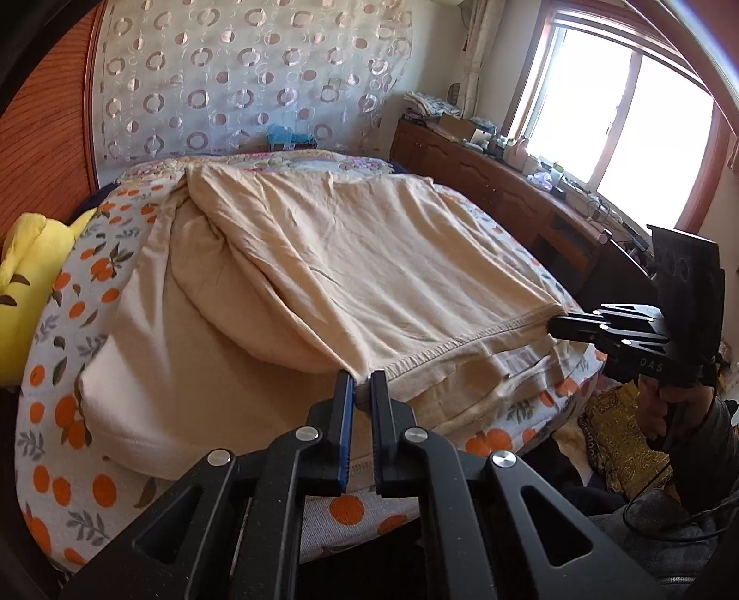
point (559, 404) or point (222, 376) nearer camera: point (222, 376)
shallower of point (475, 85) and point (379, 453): point (379, 453)
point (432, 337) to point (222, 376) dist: 15.1 cm
